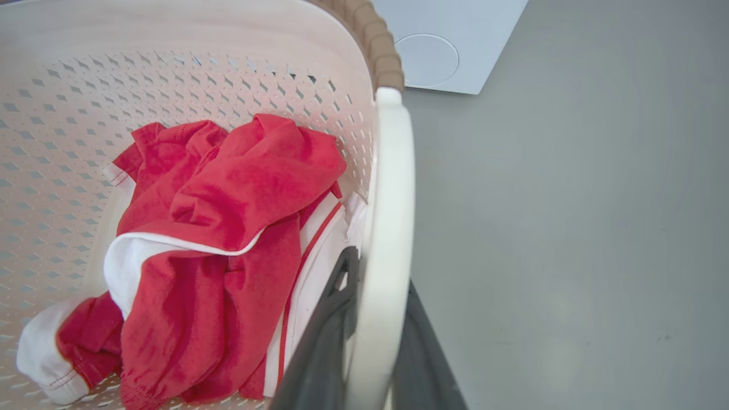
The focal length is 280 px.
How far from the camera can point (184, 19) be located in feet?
0.467

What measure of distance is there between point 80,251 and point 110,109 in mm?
130

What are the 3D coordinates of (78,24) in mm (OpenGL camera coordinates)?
(-163, 115, -148)

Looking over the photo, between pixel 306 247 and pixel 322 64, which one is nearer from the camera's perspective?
pixel 322 64

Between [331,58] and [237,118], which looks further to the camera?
[237,118]

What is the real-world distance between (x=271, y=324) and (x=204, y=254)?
0.217 ft

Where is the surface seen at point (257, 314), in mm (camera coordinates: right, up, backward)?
(-73, -60, -190)

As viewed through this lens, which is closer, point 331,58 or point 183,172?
point 331,58

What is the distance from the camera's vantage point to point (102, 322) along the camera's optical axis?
17.7cm

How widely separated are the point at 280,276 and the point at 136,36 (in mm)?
167

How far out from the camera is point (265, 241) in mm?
189

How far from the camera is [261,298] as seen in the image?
19.0 cm

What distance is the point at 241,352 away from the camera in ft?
0.629

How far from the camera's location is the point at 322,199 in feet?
0.702

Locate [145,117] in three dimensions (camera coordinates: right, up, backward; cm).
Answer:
(-17.3, 8.6, -21.7)

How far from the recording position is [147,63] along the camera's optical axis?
0.173m

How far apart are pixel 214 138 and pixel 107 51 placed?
0.255 feet

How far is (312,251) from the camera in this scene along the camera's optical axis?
21.2 centimetres

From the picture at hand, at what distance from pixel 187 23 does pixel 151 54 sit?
0.044 m

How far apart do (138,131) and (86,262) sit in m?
0.130

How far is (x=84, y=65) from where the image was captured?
177mm
